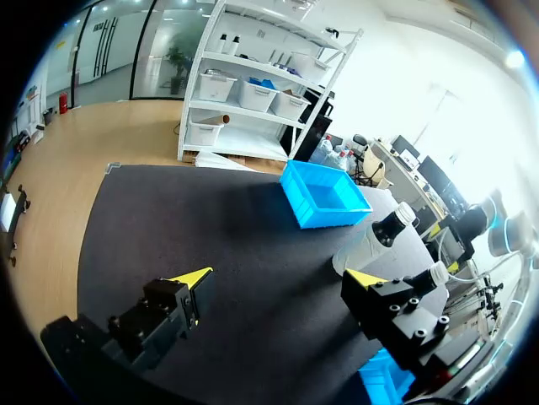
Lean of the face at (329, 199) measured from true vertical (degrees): 89
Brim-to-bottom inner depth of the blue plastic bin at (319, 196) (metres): 0.07
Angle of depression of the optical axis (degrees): 41
